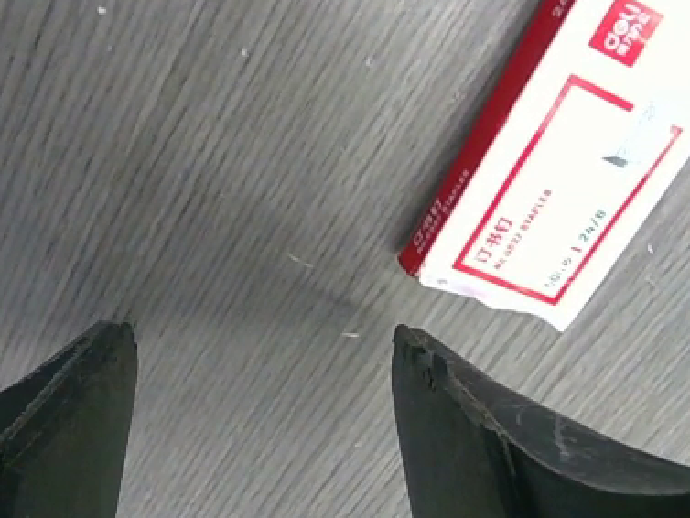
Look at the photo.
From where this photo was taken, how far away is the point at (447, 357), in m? Approximately 0.123 m.
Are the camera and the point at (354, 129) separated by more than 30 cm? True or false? false
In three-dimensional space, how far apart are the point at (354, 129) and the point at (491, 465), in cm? Somewhere around 7.5 cm.
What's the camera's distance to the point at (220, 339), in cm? Roughly 15.7 cm.
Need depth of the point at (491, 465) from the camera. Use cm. 8.6 cm from the camera.
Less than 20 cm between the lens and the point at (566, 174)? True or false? true
